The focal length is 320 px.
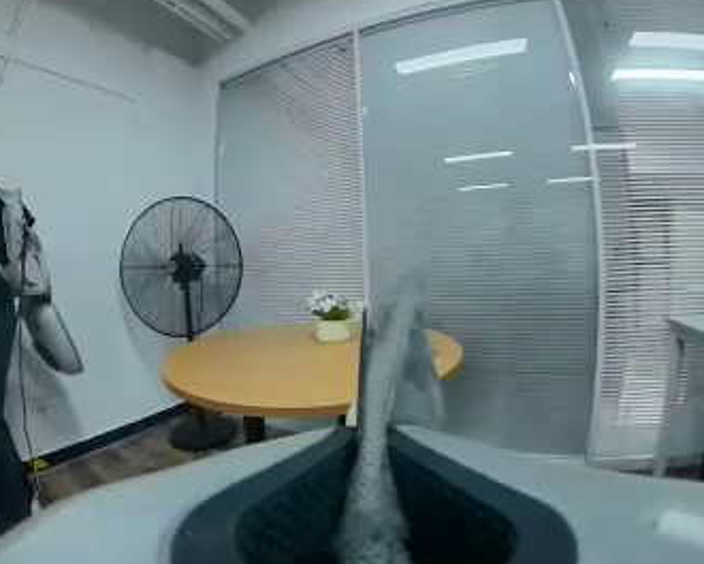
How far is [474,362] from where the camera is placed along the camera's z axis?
1.44 m

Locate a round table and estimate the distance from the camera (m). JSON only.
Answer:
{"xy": [312, 366], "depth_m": 0.876}

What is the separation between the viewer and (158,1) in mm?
1393

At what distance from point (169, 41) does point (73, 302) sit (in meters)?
1.88

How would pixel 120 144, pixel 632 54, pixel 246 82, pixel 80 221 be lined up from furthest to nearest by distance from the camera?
1. pixel 246 82
2. pixel 120 144
3. pixel 80 221
4. pixel 632 54

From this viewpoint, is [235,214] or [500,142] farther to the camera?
[235,214]

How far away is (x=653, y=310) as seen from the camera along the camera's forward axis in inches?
42.57

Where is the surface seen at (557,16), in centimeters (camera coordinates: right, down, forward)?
(100.4, -130.2, 112.6)

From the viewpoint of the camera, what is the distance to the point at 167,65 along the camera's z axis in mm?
1823

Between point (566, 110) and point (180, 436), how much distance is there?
269.9 centimetres

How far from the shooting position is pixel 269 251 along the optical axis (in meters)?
1.88

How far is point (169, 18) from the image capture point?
1.77m

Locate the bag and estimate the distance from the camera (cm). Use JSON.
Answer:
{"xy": [378, 554], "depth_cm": 7.6}

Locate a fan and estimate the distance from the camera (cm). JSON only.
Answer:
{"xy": [180, 270], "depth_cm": 170.0}

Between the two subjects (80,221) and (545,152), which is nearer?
(545,152)

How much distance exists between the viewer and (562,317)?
1262 millimetres

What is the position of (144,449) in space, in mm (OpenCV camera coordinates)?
(-1201, 973, 1572)

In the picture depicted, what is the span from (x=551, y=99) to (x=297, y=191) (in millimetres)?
1382

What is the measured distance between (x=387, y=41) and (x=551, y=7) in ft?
2.89

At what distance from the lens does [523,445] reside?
135.6 cm
